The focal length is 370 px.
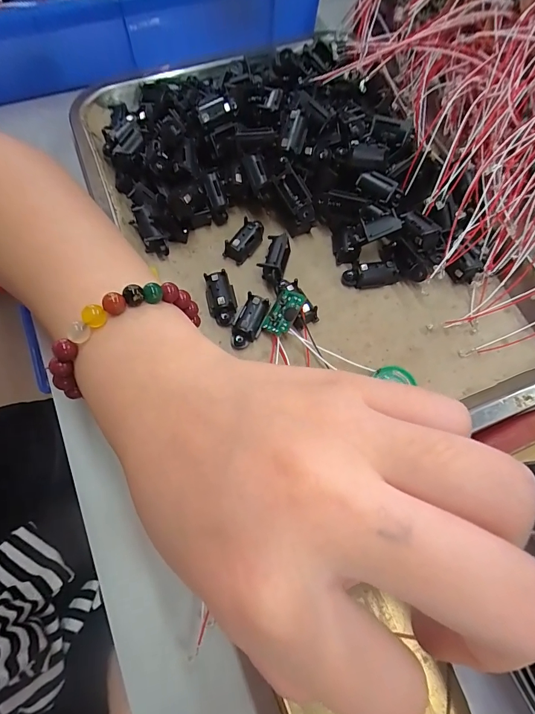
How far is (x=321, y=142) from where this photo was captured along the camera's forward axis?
9.89 inches

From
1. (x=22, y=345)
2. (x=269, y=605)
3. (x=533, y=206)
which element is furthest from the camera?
(x=22, y=345)

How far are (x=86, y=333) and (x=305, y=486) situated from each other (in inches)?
3.86

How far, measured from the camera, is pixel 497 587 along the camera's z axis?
0.209 ft

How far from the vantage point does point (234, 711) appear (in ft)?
0.562

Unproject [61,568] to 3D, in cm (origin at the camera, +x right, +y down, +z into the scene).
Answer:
(-16.6, 17.1, 29.8)

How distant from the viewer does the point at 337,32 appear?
312 millimetres

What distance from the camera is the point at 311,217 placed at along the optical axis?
255 mm

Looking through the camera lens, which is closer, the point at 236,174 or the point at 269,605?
the point at 269,605

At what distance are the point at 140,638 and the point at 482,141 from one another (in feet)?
1.161

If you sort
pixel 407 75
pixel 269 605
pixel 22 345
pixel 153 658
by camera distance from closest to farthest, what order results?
pixel 269 605, pixel 153 658, pixel 407 75, pixel 22 345

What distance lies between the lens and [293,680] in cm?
7.1

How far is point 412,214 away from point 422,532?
0.734 feet

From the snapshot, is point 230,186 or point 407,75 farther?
point 407,75

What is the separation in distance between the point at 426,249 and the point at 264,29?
0.244 m

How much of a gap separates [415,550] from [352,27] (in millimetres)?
401

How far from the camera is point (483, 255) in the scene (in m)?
0.248

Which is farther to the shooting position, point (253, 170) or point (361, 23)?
point (361, 23)

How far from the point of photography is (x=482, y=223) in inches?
9.62

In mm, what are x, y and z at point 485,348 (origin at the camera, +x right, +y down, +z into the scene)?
(139, -5, 236)

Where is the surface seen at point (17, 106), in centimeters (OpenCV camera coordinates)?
(-21.2, -21.2, 31.3)

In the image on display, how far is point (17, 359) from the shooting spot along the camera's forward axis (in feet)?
3.652

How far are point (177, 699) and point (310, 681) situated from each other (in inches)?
5.93
